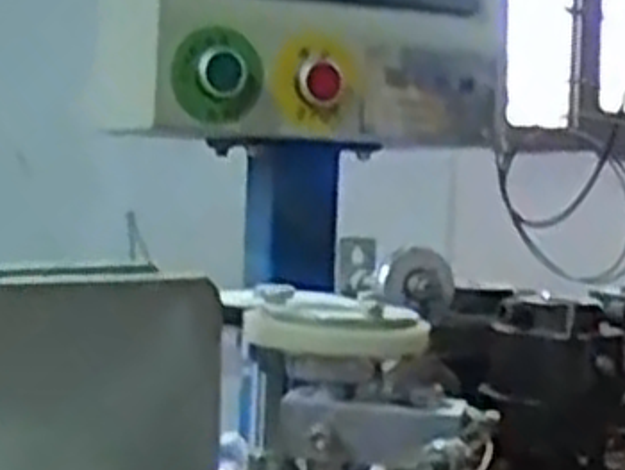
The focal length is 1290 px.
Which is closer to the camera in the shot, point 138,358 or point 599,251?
point 138,358

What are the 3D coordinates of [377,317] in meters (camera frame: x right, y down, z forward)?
(0.028, 0.035, 0.549)

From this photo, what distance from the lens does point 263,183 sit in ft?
2.791

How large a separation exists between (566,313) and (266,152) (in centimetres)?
30.0

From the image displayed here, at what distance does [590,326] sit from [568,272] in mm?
287

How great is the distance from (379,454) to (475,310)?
142mm

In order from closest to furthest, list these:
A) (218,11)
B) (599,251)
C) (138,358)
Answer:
(138,358), (218,11), (599,251)

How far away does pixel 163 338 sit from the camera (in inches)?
21.34

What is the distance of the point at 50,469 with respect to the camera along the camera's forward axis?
538 mm

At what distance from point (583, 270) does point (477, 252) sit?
0.250 feet

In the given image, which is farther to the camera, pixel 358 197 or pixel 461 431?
pixel 358 197

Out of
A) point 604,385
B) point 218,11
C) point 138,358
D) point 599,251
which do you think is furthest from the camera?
point 599,251

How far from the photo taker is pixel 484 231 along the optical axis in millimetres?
912

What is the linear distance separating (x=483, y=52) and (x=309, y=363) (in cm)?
36.7

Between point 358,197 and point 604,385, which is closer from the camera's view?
point 604,385

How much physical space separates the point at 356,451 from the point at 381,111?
33.3cm

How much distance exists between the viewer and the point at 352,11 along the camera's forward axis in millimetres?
818

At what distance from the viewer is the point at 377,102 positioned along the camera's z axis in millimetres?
827

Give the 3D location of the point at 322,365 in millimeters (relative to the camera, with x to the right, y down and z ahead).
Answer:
(4, 55, 554)

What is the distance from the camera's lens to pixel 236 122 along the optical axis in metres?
0.787

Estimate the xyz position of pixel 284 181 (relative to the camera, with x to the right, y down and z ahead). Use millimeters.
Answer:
(-18, -35, 846)

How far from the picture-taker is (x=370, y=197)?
0.878 metres

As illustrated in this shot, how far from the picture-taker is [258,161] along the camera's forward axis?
2.780 feet
